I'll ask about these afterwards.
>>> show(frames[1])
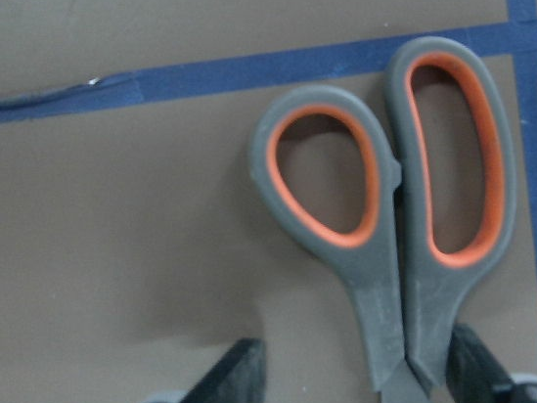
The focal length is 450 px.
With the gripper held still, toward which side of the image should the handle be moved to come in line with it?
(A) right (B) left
(B)
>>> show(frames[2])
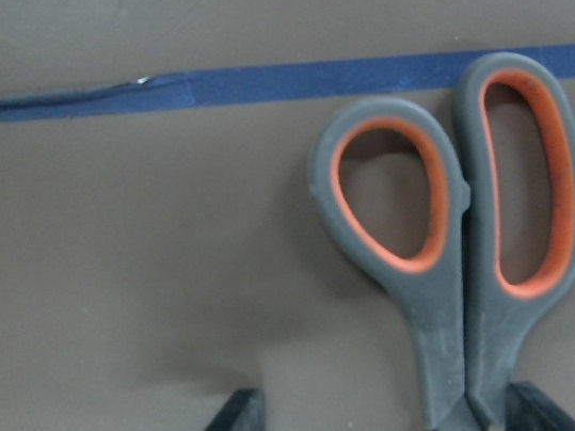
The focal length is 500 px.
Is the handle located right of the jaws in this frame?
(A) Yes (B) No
(A)
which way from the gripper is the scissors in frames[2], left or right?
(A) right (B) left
(A)
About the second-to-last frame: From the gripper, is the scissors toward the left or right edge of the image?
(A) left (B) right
(B)
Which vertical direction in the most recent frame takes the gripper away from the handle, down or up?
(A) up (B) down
(B)
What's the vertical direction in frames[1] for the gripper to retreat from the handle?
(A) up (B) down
(B)
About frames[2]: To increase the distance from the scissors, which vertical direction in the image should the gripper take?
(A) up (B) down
(B)
